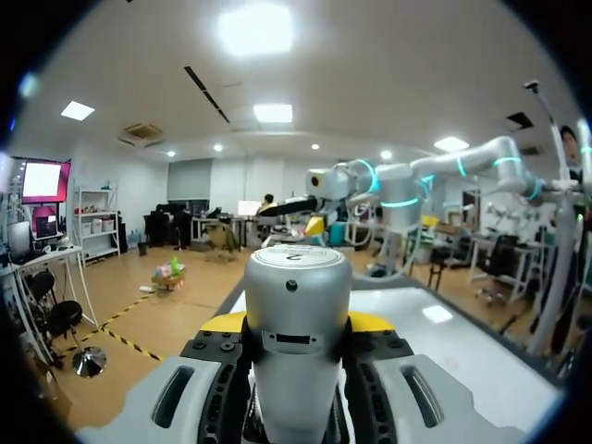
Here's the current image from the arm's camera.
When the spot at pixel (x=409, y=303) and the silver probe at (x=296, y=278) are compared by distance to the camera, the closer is the silver probe at (x=296, y=278).
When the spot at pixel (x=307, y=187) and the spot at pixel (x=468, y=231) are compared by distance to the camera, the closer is the spot at pixel (x=307, y=187).
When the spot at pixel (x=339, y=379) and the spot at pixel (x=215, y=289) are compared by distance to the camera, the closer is the spot at pixel (x=339, y=379).
